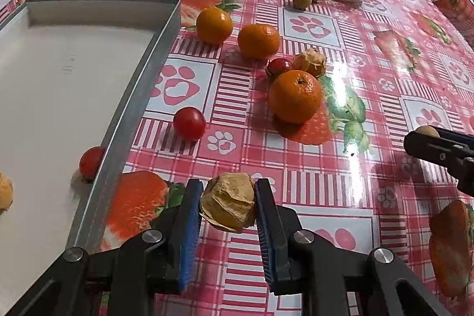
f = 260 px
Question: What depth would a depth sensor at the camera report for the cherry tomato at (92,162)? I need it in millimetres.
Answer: Approx. 139 mm

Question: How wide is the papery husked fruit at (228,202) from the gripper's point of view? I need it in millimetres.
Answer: Approx. 22 mm

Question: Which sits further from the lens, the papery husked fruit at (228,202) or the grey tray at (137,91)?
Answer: The grey tray

